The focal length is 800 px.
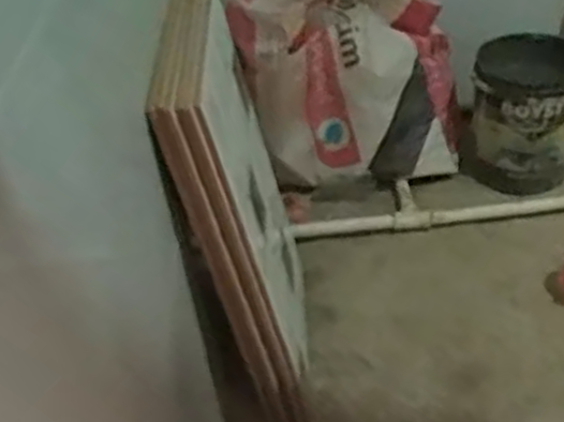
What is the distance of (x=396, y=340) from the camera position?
112.4 centimetres

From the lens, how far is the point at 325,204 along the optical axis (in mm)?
1369

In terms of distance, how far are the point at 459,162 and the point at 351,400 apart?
23.76 inches

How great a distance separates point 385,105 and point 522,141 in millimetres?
240

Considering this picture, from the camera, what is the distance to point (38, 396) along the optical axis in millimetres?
668

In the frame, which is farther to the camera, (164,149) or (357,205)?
(357,205)

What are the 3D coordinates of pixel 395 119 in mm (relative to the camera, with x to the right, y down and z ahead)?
(191, -154, 1348)

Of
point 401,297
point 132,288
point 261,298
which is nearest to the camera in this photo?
point 132,288

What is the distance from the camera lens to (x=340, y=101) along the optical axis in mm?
1400

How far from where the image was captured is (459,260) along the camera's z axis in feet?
4.054

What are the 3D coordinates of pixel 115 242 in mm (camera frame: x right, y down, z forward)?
(-145, 28, 701)

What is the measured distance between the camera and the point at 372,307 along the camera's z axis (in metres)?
1.172

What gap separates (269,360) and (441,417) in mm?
257

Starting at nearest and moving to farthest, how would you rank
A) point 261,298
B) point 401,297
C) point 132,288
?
point 132,288, point 261,298, point 401,297

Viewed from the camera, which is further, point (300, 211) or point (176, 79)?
point (300, 211)

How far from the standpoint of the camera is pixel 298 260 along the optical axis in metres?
1.240

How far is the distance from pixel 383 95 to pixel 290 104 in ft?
0.503

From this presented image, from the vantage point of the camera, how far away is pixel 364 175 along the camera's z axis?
4.525 feet

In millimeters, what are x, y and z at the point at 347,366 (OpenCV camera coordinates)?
(90, 214, 1078)

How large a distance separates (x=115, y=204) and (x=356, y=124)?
70.5 cm

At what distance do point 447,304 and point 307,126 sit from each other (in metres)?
0.386

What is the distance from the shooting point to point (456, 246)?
4.120 ft
